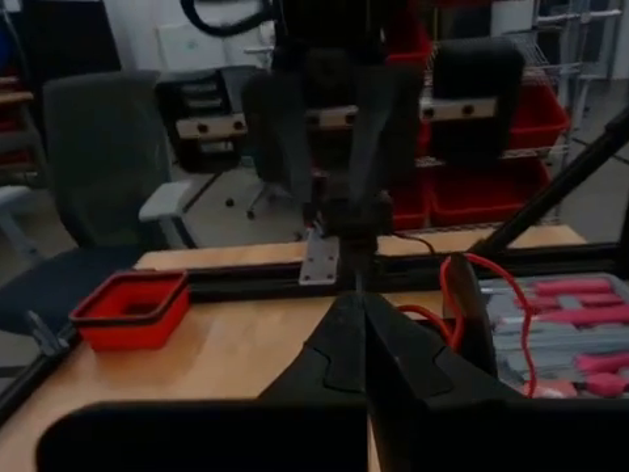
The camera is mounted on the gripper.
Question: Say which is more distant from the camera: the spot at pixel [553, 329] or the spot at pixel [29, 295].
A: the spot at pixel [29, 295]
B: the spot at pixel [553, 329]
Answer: A

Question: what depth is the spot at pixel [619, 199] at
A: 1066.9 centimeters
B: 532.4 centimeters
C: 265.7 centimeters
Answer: C

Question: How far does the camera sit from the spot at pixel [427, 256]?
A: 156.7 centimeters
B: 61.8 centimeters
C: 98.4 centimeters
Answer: B

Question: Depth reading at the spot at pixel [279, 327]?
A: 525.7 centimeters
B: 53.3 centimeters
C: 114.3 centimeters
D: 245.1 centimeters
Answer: B

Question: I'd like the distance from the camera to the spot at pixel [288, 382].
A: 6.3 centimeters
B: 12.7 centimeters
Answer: A

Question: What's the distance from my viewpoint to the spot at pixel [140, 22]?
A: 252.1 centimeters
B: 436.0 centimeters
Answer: B

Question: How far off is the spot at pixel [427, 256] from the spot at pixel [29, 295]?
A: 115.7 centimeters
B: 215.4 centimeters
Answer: A

